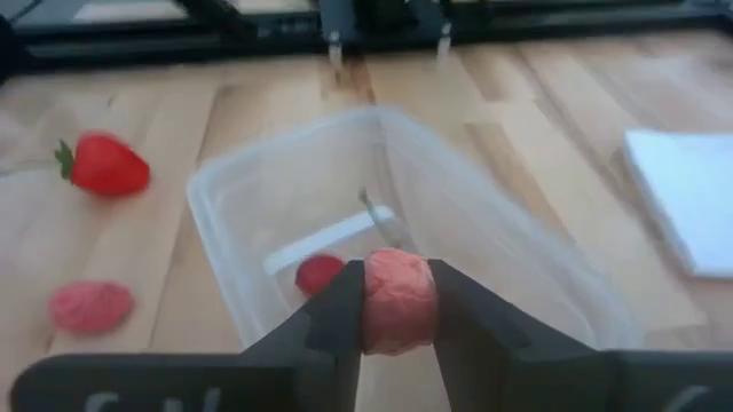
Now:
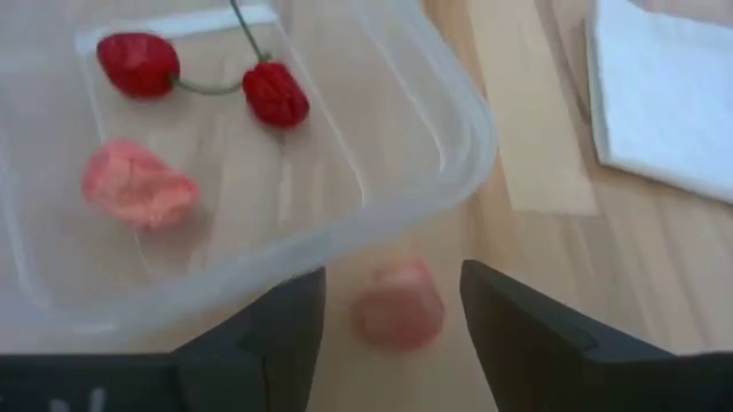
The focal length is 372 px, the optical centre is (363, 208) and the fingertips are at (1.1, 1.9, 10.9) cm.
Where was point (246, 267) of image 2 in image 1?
out of view
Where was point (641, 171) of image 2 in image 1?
[728, 275]
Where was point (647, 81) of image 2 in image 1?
[698, 195]
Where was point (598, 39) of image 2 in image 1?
[640, 165]
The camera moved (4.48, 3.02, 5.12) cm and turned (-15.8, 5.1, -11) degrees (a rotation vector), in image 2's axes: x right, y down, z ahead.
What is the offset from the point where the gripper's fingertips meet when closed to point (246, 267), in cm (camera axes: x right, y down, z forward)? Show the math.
Match in image 1: out of view, so can't triangulate
Depth by eye ≈ 12.1 cm
Right of the camera = (x - centre x) · depth / focal length = (246 - 363) · 12.1 / 372 = -3.8 cm
Down from the camera = (y - centre y) · depth / focal length = (267 - 208) · 12.1 / 372 = 1.9 cm
From the fingertips = (right, down, depth) - fingertips = (-3.8, 1.9, 12.1) - (1.1, 1.9, 10.9) = (-4.9, 0.0, 1.2) cm
Between the fingers? maybe
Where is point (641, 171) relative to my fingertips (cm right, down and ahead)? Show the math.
Match in image 1: (728, 275)
Lens distortion: small
Corrected for the turn = (728, 275) rotated by (15.8, -5.1, 11) degrees = (650, 229)
Disparity in y = 229 - 171 = 58 px
Pixels from centre = 229 - 208 = 21 px
Depth = (focal length · move down - pixels from centre · move ahead) / disparity = (372 · 3.02 - 21 · 5.12) / 58 = (1123.44 - 107.52) / 58 = 1015.92 / 58 = 17.5 cm
Right of the camera ≈ 13.3 cm
Down from the camera ≈ -1.8 cm
From the fingertips = (right, down, depth) - fingertips = (13.3, -1.8, 17.5) - (1.1, 1.9, 10.9) = (12.2, -3.7, 6.6) cm
Between the fingers? no
